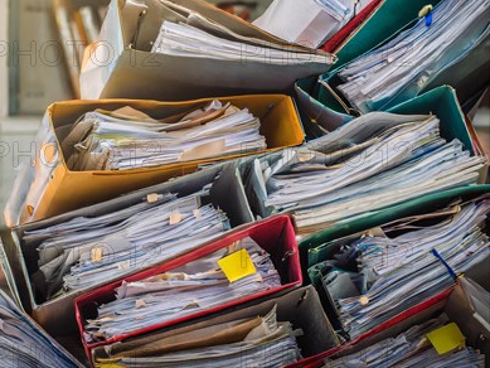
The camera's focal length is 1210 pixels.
The cardboard file box located at (129,180) is at a depth of 4.3 feet.
The z-distance from the camera to the pile of document located at (362,170) is 4.3 feet.
The z-distance from the camera to the surface at (333,224) is 4.2 feet.
From where the picture was taken, the surface at (290,17) is about 4.7 feet away.
The surface at (286,211) sits 4.2 feet from the camera.
The camera is separated from the surface at (173,130) by 4.4 feet.
